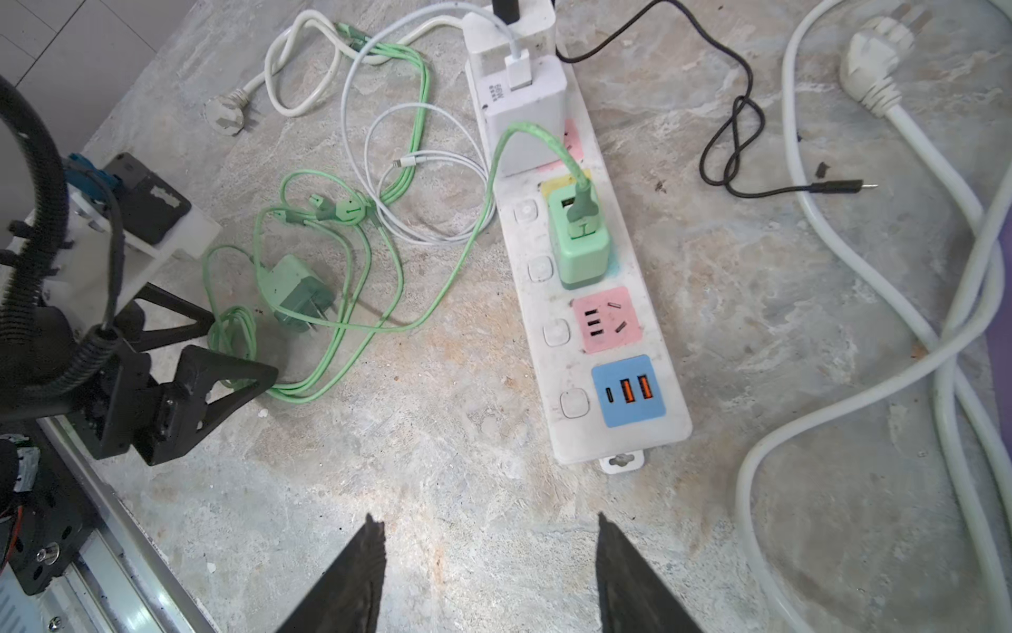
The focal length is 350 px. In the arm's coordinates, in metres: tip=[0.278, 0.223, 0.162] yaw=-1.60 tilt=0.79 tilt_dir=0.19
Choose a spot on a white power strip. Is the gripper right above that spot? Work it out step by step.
White power strip: pixel (613, 403)
Spot straight below the gripper: (532, 492)
Gap right in the image ~ 0.052 m
Gap up in the image ~ 0.049 m
Image right, in the arm's axes = (cos(yaw), sin(yaw)) = (cos(-1.60), sin(-1.60)) = (-0.029, -1.000)
Image up, in the arm's axes = (-sin(yaw), cos(yaw)) = (1.000, -0.029)
Move = gap right * image right + gap up * image up = 0.052 * (-0.029, -1.000) + 0.049 * (1.000, -0.029) = (0.047, -0.053) m
Target = tip + move = (0.278, 0.223) + (0.047, -0.053) = (0.325, 0.170) m
Length of the move = sqrt(0.047**2 + (-0.053)**2) = 0.071 m
Lined up (within 0.02 m)? 0.071 >= 0.02, so no
